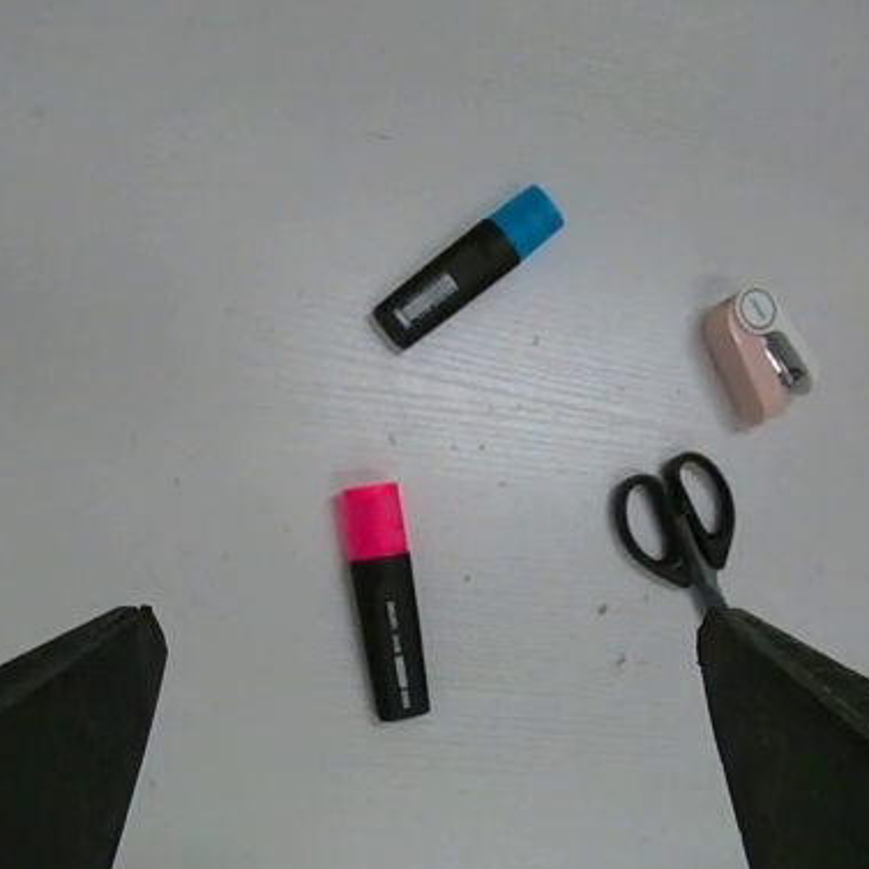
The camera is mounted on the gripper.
Q: Of the scissors seen at (692, 558) or the pink-and-black highlighter seen at (374, 524), which would a right-moving sweep hit last?
A: The scissors.
Q: In a photo editor, should I drag the blue-capped black marker seen at (482, 259) right or left to bring it horizontally closer to the scissors seen at (692, 558)?
A: Right.
